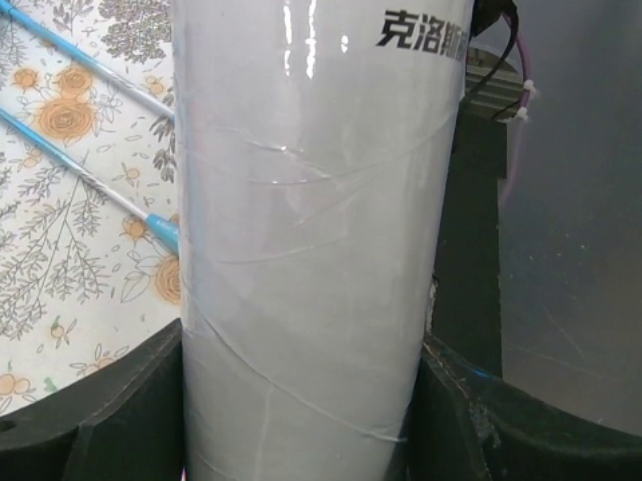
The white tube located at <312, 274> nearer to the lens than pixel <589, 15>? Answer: yes
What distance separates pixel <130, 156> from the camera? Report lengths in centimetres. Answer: It's 40.6 cm away.
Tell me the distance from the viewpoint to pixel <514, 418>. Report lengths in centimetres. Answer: That's 7.9 cm.
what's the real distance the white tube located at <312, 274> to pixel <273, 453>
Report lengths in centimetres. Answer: About 3.7 cm apart.
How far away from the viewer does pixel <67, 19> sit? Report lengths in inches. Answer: Roughly 18.4 in from the viewpoint.
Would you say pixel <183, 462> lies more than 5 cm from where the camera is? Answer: yes
